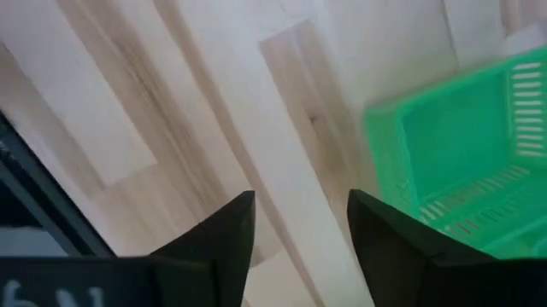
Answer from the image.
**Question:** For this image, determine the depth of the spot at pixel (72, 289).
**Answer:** about 3.5 cm

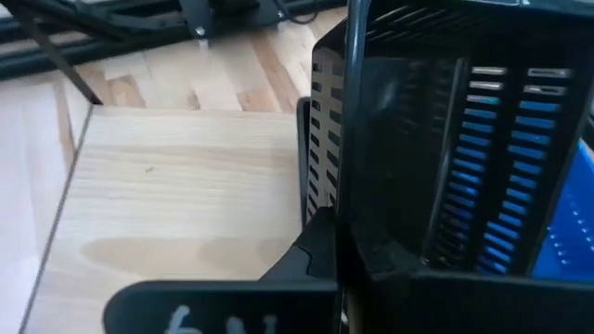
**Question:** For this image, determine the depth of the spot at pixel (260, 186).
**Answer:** about 27.5 cm

